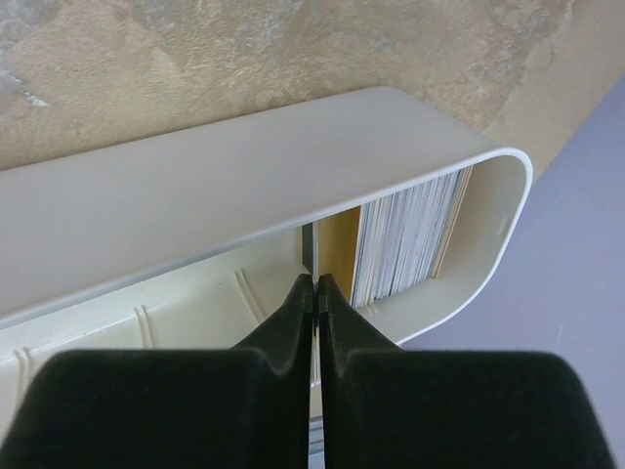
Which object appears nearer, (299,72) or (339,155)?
(339,155)

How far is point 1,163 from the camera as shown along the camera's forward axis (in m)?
0.135

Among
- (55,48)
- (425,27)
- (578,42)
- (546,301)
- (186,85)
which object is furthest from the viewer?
(546,301)

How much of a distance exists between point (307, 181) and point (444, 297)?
0.416ft

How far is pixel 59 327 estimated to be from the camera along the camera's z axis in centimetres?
17.9

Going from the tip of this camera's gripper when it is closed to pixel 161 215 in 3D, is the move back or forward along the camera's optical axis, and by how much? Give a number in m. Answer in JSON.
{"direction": "back", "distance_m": 0.035}

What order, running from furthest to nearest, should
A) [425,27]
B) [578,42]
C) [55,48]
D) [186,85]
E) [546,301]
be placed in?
[546,301]
[578,42]
[425,27]
[186,85]
[55,48]

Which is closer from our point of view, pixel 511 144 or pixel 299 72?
pixel 299 72

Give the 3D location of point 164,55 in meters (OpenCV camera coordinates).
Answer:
(-0.056, -0.067, 0.138)

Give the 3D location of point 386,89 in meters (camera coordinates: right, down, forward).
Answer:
(0.032, -0.072, 0.184)

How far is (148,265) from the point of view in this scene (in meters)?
0.100

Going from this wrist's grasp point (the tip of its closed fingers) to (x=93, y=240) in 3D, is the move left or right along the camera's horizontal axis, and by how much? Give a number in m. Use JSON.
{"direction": "left", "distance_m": 0.062}

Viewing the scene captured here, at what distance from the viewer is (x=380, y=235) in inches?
7.19

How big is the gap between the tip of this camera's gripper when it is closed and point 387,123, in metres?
0.070

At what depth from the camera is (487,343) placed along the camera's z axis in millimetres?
365

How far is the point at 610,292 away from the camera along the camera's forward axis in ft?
0.986

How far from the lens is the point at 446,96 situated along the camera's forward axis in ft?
0.709

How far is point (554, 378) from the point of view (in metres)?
0.033

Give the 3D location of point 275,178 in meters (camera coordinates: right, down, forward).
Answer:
(-0.014, -0.021, 0.129)

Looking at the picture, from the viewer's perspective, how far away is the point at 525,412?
0.031 m

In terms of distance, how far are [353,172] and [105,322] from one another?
0.147 metres

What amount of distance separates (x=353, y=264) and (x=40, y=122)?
5.41 inches

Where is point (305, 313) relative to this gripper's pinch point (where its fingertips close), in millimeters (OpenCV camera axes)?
(-2, 3, -49)

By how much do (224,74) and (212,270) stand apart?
98 millimetres

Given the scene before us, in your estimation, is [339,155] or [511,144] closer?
[339,155]

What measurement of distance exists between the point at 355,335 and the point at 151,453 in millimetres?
61
